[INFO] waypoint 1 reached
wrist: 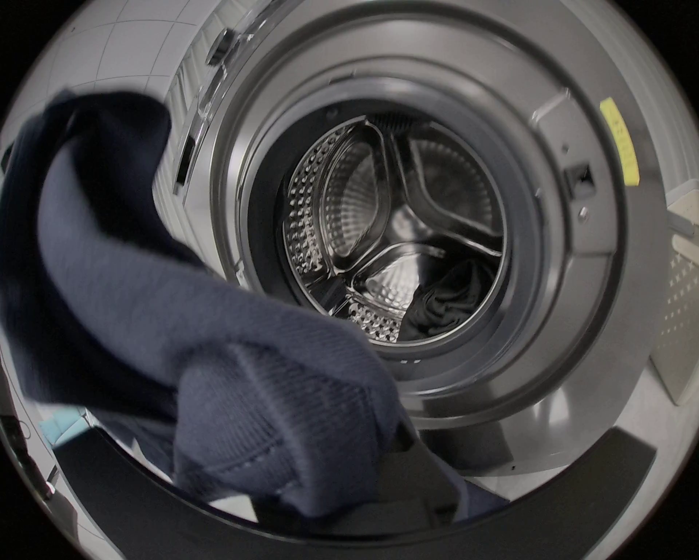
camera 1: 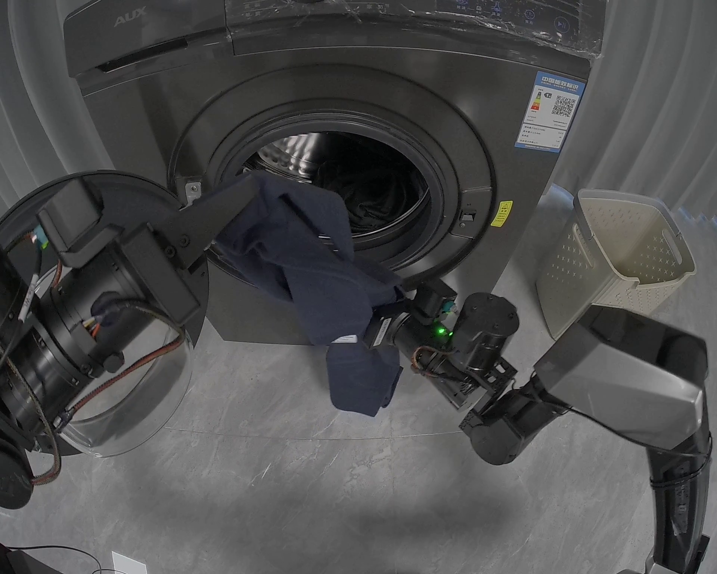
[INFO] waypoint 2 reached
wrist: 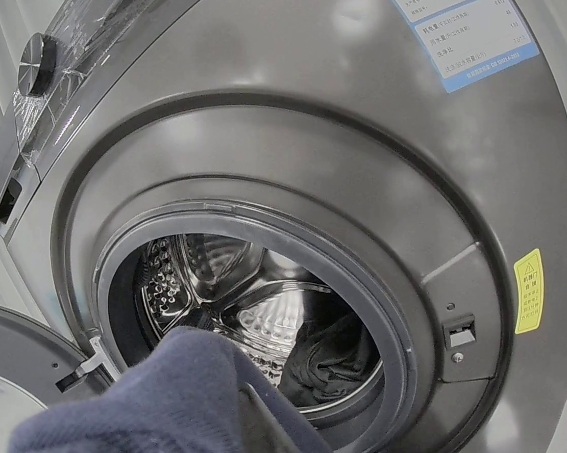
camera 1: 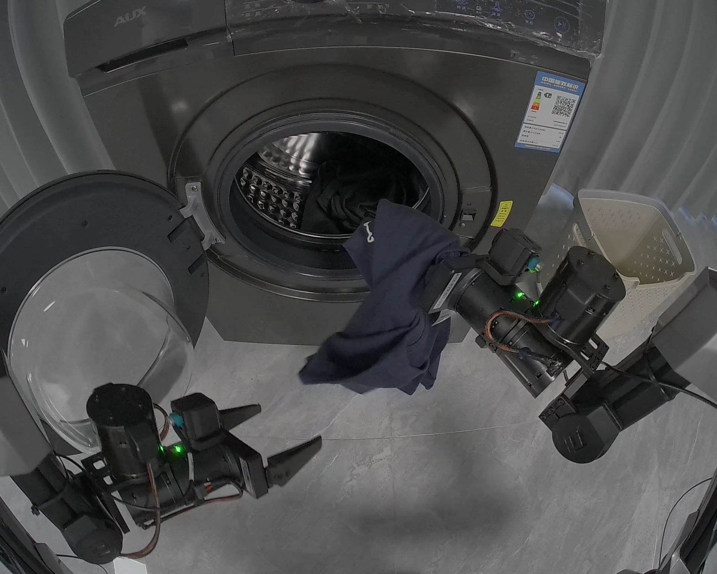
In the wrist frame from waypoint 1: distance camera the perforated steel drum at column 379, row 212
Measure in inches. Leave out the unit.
16.9

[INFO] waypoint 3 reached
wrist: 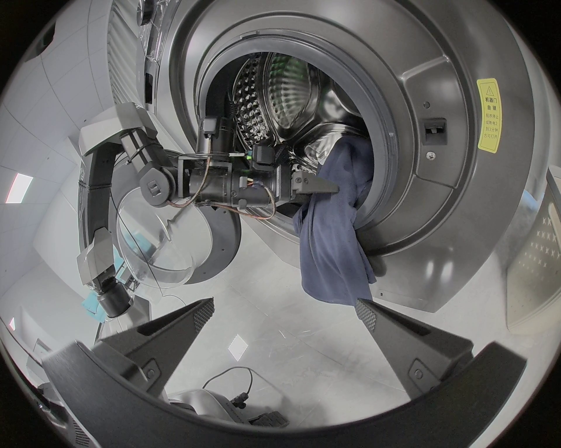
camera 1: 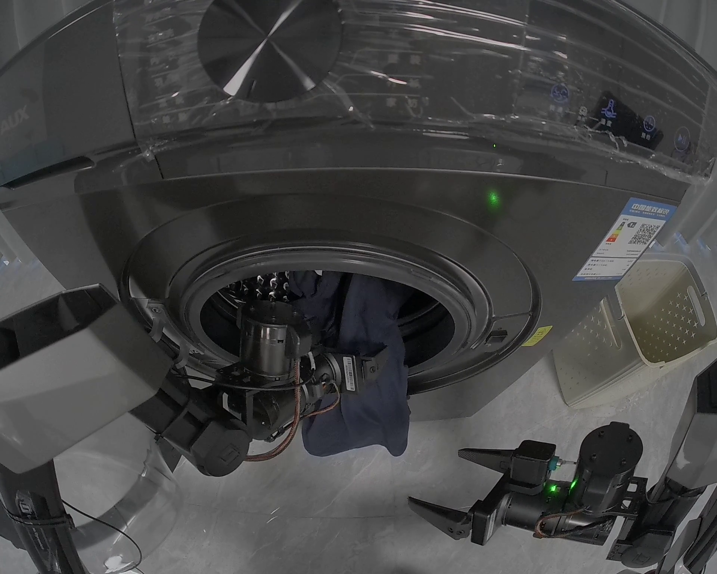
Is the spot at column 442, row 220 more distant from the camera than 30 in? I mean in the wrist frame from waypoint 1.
no

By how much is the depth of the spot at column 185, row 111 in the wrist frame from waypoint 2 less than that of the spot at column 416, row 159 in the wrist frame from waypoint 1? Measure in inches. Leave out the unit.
7.8

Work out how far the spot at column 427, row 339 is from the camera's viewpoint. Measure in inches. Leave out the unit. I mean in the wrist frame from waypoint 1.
10.0

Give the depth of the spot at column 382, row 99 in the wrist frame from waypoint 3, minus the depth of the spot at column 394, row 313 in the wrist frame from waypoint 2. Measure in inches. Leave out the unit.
-3.6

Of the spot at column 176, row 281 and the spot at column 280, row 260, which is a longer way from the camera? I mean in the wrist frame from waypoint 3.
spot at column 280, row 260

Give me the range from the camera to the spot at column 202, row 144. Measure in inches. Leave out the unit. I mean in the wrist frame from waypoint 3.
6.5

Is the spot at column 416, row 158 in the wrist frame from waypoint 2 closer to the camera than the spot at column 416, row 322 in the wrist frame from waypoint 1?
yes

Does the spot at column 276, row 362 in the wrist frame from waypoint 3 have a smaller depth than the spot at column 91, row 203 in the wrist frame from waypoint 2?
no

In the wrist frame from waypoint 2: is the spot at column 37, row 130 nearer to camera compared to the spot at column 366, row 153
no

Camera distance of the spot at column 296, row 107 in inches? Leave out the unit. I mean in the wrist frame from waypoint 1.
5.3

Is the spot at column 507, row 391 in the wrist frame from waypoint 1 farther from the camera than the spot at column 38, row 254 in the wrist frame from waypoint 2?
no

